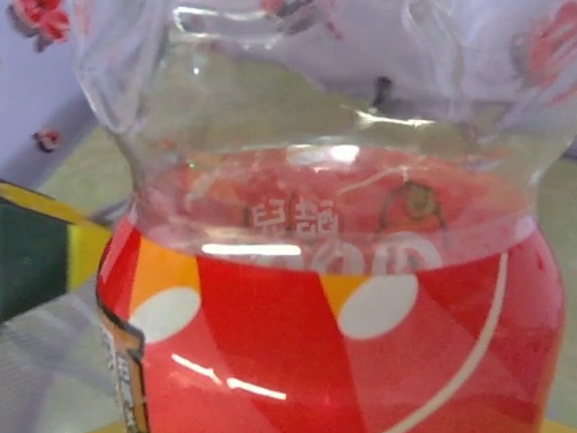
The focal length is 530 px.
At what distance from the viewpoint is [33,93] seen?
2.443 ft

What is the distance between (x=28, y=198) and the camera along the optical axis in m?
0.272

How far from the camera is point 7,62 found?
27.54 inches

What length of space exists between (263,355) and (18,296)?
0.802 feet

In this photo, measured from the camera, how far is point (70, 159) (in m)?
0.736

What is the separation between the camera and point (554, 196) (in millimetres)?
543

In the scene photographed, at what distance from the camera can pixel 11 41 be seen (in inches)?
27.33

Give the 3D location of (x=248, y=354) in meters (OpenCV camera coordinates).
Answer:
(-0.003, 0.010, 0.037)

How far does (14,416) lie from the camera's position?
0.270m

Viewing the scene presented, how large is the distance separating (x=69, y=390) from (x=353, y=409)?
305 millimetres

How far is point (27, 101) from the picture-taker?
29.27 inches

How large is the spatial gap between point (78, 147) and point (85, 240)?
1.738 ft

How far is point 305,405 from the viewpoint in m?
0.035

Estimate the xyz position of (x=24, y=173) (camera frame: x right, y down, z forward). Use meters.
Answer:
(-0.383, -0.063, 0.777)

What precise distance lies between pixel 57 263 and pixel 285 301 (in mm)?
245

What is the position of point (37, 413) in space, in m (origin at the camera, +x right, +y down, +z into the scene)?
(-0.133, 0.105, 0.283)
